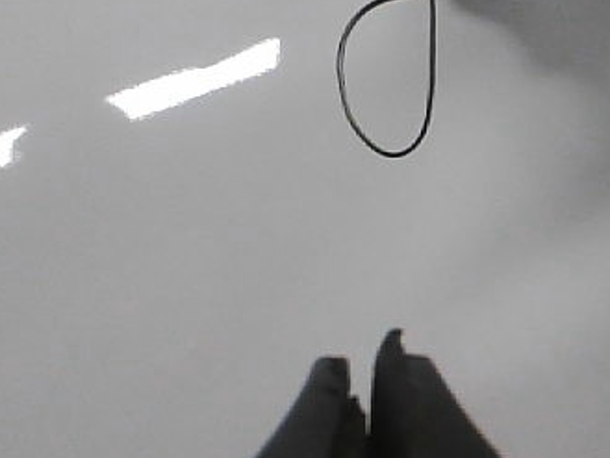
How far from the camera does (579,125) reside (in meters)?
0.443

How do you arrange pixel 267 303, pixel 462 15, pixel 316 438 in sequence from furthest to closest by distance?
1. pixel 462 15
2. pixel 267 303
3. pixel 316 438

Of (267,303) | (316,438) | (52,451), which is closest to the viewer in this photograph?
(316,438)

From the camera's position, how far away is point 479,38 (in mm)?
425

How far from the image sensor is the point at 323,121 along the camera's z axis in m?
0.401

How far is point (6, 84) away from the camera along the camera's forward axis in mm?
358

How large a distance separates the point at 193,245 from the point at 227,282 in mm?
21

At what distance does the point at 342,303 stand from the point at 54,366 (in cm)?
12.2

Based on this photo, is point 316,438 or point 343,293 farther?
point 343,293

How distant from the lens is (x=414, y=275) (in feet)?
1.366

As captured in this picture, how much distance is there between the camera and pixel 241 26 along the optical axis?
38.9cm

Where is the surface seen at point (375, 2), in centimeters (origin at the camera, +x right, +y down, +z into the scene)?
(3.2, -10.2, 40.8)

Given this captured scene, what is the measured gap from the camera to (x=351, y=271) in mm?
406

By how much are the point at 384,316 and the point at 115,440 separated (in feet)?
0.413

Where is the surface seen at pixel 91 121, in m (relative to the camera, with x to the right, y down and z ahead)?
(-0.084, -0.043, 0.369)

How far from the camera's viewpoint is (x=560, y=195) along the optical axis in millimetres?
441

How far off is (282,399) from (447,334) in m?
0.084

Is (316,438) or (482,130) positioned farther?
(482,130)

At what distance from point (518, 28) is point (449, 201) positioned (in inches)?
3.59

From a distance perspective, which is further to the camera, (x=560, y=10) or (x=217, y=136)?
(x=560, y=10)

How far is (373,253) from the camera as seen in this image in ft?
1.343

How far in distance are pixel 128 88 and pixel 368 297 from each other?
0.450 ft

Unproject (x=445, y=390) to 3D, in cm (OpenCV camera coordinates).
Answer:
(1.7, 1.9, 10.6)
